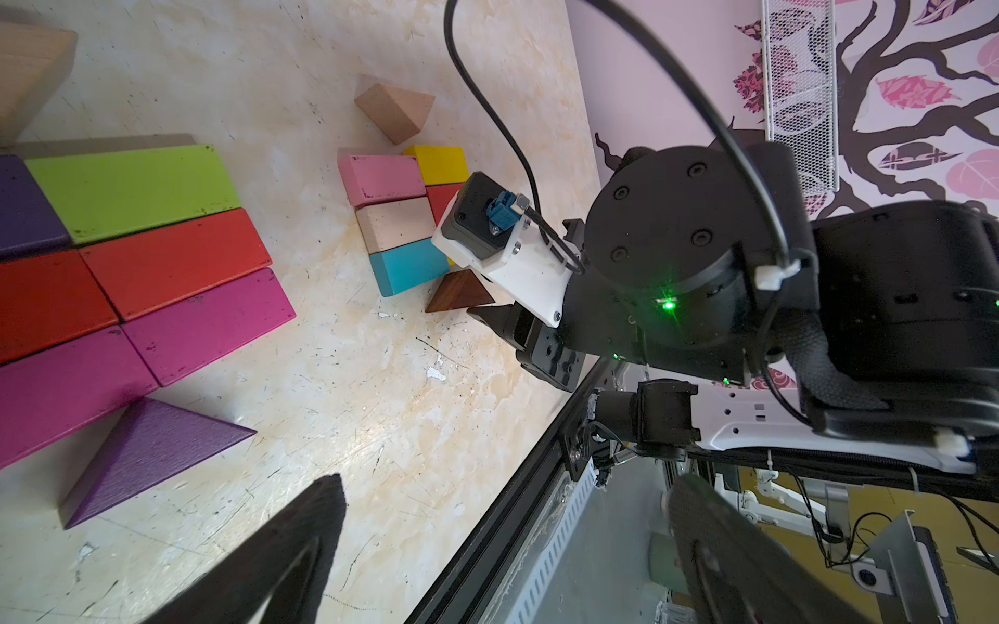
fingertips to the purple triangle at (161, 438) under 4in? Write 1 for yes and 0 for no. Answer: 0
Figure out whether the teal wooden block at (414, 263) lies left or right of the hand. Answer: Left, as far as I can tell.
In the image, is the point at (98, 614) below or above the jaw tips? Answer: The point at (98, 614) appears below the jaw tips in the image.
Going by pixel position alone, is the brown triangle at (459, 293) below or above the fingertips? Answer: In the photo, the brown triangle at (459, 293) is above the fingertips.
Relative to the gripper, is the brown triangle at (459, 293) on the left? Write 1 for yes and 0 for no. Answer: 1
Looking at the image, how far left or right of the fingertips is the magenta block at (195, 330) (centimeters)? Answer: Just about 13.7cm to the left.
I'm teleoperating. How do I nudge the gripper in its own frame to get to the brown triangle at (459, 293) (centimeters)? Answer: Go 3.5cm to the left, 3.6cm down and 19.4cm forward.
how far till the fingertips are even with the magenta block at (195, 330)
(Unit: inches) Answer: About 2.8in, forward only.
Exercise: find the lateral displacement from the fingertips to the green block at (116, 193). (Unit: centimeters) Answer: That's 15.6cm to the left.
